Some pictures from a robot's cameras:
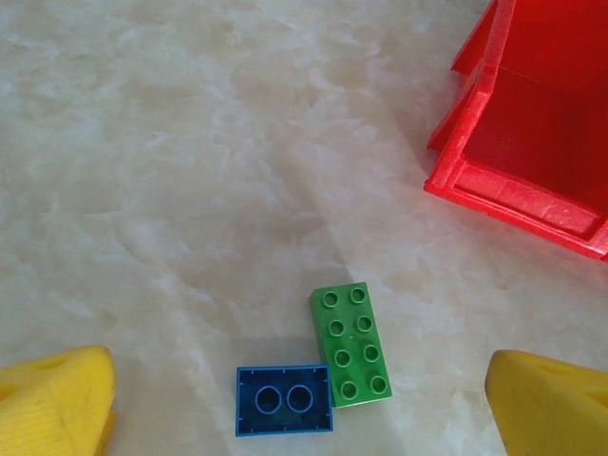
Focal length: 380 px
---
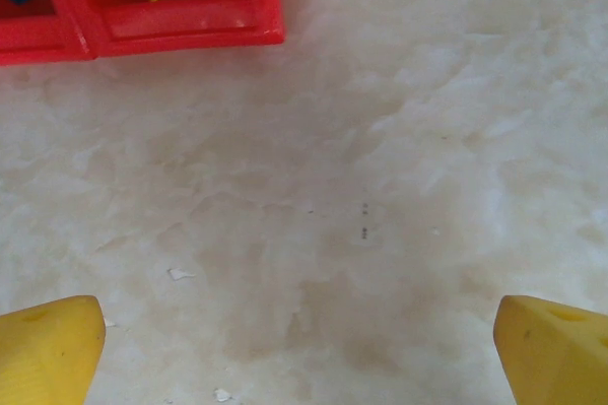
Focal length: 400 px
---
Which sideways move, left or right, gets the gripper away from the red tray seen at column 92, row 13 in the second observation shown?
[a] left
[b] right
b
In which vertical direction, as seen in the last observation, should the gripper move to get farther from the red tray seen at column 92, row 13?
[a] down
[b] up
a
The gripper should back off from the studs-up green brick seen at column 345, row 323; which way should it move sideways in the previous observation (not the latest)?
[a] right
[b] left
b
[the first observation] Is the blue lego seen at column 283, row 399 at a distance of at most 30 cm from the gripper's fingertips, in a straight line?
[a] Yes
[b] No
a
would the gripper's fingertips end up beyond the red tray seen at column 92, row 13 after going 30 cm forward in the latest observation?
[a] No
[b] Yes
b
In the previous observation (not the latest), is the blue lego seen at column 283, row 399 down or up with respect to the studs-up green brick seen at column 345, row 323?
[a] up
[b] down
b
